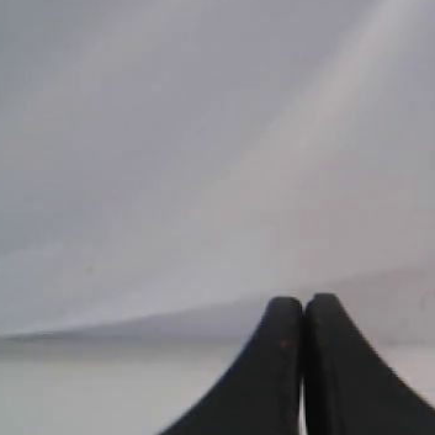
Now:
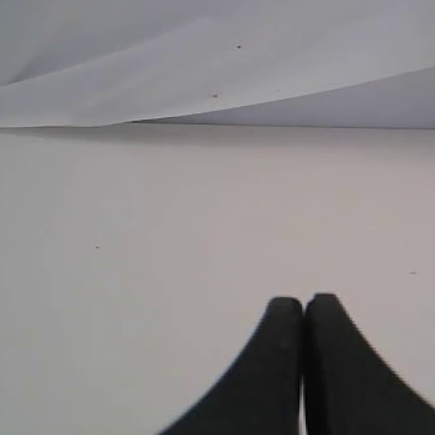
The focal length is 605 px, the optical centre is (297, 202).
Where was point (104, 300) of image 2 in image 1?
out of view
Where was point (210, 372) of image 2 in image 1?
out of view
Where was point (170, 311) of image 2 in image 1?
out of view
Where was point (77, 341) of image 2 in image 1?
out of view
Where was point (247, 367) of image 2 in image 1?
on the gripper
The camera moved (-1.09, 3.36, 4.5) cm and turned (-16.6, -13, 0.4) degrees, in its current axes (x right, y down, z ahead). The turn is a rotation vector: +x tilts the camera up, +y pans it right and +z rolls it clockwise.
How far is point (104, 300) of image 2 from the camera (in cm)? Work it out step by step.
In image 1: out of view, so can't triangulate
Depth ≈ 42.6 cm
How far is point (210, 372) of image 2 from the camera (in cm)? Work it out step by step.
In image 1: out of view, so can't triangulate
Depth ≈ 36.6 cm
